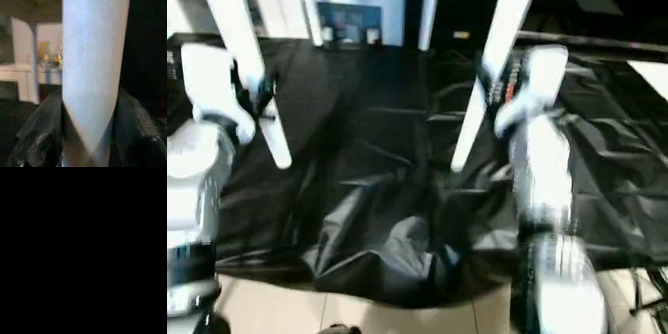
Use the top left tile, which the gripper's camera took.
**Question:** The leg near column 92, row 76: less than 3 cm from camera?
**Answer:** no

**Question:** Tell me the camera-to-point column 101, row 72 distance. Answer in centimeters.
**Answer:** 7.7 cm.

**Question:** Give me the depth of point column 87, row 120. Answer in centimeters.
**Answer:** 8.1 cm or so.

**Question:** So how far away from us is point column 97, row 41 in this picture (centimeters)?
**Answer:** It's about 7.3 cm away.

